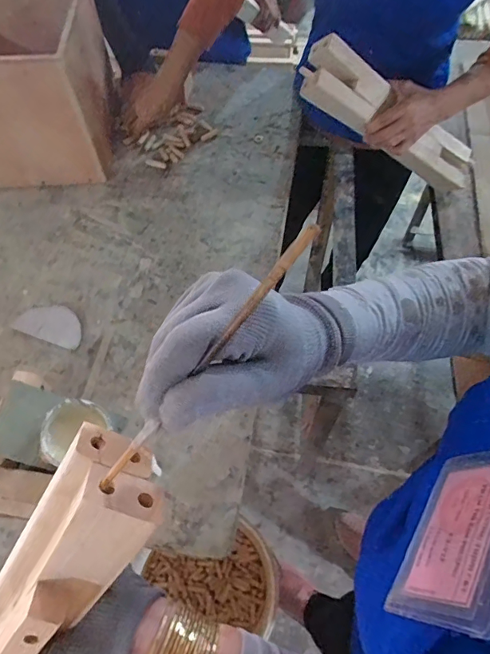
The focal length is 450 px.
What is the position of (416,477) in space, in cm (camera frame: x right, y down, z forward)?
(13.0, 11.4, 34.1)

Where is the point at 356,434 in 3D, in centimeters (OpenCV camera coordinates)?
(35.0, 33.6, 141.2)

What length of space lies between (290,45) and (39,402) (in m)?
1.883

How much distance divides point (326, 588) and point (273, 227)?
38.46 inches

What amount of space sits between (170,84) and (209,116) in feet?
0.324

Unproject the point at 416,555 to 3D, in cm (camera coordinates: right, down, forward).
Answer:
(9.6, 12.8, 25.3)

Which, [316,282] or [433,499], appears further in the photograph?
[316,282]

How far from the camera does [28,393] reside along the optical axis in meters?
0.587

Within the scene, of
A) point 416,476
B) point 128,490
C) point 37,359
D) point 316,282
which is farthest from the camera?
point 316,282

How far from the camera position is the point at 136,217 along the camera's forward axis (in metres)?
0.799

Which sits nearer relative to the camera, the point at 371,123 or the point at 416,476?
the point at 416,476

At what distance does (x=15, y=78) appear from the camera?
25.56 inches

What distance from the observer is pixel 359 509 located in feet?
4.287

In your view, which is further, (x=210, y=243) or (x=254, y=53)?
(x=254, y=53)

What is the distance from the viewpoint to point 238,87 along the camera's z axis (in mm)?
988

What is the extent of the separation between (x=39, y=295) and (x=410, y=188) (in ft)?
5.298

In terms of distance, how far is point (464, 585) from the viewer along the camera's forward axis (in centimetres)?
21.1

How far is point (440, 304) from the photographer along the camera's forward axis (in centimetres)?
33.7

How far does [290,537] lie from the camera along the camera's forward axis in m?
1.276

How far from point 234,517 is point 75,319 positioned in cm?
37.7

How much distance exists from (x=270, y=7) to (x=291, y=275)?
3.027 ft

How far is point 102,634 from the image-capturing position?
0.916 feet

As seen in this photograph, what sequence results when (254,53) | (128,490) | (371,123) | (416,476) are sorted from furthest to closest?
(254,53) → (371,123) → (416,476) → (128,490)
